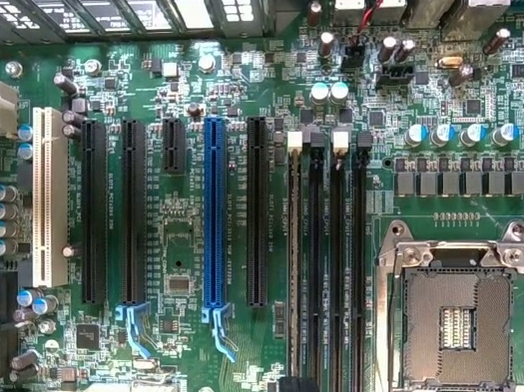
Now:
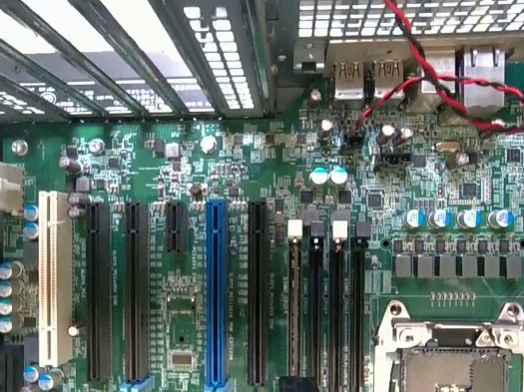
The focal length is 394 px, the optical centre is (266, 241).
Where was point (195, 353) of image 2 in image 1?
[192, 277]
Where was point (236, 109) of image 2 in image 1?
[235, 21]
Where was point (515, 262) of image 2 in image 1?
[521, 179]
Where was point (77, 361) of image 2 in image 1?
[72, 287]
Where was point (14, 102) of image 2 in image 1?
[7, 9]
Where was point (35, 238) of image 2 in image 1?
[29, 159]
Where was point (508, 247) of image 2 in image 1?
[513, 165]
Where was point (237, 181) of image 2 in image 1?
[235, 101]
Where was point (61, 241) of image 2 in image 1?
[56, 159]
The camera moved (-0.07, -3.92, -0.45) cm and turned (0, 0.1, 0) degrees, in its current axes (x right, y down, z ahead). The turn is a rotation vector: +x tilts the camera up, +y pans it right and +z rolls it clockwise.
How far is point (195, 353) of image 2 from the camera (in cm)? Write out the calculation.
In image 1: (192, 277)
Lens distortion: small
Corrected for the turn = (192, 277) rotated by (0, -0.1, 0) degrees = (191, 277)
Parallax in y = 277 - 353 = -76 px
Pixels from centre = 277 - 241 = 36 px
Depth = (focal length * move down - pixels from centre * move ahead) / parallax = (394 * (-3.92) - 36 * (-0.45)) / (-76) = (-1544.48 - (-16.2)) / (-76) = -1528.28 / (-76) = 20.1 cm
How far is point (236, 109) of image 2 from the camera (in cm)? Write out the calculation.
In image 1: (235, 21)
Lens distortion: small
Corrected for the turn = (235, 21) rotated by (0, -0.1, 0) degrees = (234, 21)
Parallax in y = 21 - 109 = -88 px
Pixels from centre = 21 - 241 = -220 px
Depth = (focal length * move down - pixels from centre * move ahead) / parallax = (394 * (-3.92) - (-220) * (-0.45)) / (-88) = (-1544.48 - 99) / (-88) = -1643.48 / (-88) = 18.7 cm
